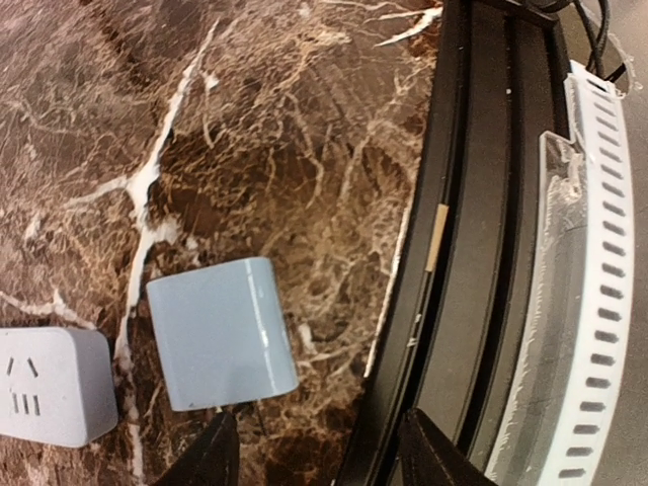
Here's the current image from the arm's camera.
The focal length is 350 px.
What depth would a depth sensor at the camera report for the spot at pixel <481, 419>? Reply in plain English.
About 11.4 cm from the camera.
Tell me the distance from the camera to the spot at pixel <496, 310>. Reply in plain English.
Looks like 12.7 cm.
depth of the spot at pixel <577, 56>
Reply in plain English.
Somewhere near 15.8 cm.
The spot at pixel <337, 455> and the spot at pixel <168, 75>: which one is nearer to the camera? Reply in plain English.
The spot at pixel <337, 455> is nearer.
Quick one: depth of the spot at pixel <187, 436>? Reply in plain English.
The spot at pixel <187, 436> sits about 11.3 cm away.
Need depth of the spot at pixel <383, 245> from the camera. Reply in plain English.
Roughly 13.0 cm from the viewpoint.
